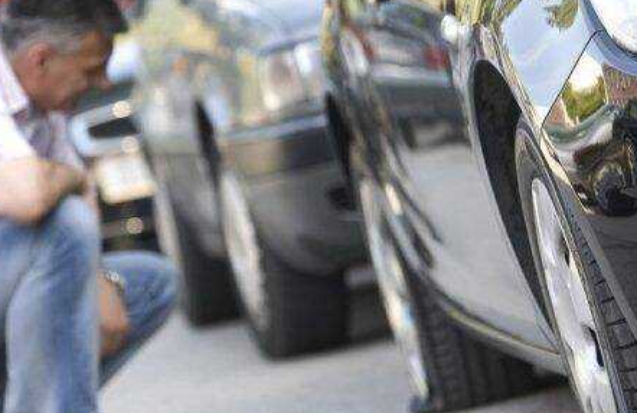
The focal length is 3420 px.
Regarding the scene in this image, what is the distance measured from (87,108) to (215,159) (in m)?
4.57

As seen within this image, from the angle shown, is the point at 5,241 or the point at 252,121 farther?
the point at 252,121

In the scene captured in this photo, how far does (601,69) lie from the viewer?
493 cm

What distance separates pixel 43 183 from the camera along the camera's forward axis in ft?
25.4

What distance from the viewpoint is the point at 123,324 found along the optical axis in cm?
848

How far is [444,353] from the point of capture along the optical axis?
27.4 feet

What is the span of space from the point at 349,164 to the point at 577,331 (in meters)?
2.96

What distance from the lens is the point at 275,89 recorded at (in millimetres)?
10302

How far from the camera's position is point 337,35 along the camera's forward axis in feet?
26.5

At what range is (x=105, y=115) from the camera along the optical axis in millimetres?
16255

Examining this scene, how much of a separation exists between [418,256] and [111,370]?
3.88 feet

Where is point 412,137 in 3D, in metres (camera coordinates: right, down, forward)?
(0.19, -0.14, 6.92)

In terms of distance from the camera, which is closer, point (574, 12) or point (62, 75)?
point (574, 12)

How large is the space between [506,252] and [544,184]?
0.82m

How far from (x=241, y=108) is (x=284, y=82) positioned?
39cm

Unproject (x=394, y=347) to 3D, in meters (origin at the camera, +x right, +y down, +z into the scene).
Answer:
(0.25, 0.47, 11.34)

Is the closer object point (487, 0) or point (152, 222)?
point (487, 0)

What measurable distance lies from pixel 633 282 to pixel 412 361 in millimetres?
3630

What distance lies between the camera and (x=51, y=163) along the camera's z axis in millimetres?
7897

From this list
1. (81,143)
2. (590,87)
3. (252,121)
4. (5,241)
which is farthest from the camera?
(81,143)

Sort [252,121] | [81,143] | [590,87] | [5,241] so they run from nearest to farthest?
[590,87], [5,241], [252,121], [81,143]

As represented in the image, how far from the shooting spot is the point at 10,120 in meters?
7.85

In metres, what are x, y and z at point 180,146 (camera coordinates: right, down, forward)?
(-0.50, -0.22, 12.46)
